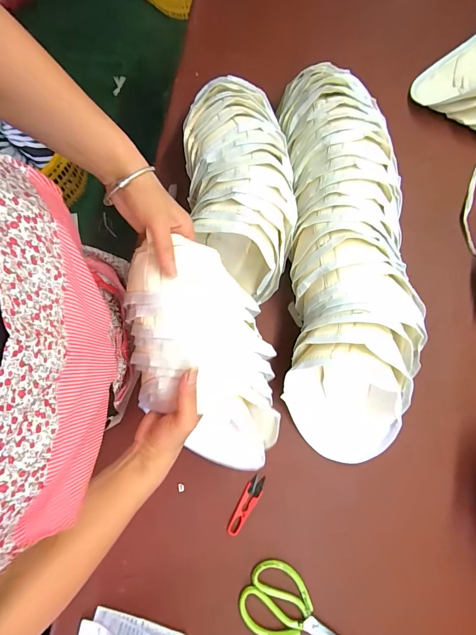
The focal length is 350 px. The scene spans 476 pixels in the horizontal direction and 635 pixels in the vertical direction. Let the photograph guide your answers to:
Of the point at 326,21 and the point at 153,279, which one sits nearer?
the point at 153,279

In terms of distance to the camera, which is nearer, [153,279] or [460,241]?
[153,279]

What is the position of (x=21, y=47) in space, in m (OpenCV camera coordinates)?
(-0.203, -0.253, 0.324)

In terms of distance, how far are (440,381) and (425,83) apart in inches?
23.58

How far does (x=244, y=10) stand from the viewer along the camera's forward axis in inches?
30.01

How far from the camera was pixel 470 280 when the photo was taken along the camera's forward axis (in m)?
0.668

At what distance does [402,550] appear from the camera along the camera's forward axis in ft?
1.951

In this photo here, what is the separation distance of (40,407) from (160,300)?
0.582 ft

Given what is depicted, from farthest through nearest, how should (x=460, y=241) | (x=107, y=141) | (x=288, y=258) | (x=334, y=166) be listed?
(x=460, y=241), (x=288, y=258), (x=334, y=166), (x=107, y=141)

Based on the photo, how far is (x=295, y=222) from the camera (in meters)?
0.563

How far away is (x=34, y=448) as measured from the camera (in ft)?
0.770

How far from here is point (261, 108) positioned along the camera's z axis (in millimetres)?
567

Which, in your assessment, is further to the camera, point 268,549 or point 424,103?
point 424,103

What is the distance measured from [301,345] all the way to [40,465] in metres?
0.388

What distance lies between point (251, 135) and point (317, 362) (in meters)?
0.365

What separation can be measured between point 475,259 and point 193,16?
79.6cm

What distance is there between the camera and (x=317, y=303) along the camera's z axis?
0.531 m

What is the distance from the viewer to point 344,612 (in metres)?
0.545

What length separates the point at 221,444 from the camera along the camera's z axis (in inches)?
20.14

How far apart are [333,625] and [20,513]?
545mm

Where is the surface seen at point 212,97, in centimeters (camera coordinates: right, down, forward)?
(-4.3, -36.8, 57.8)

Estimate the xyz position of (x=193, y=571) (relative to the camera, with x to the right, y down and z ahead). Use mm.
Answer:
(-71, 405, 552)

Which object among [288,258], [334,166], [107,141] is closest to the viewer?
[107,141]
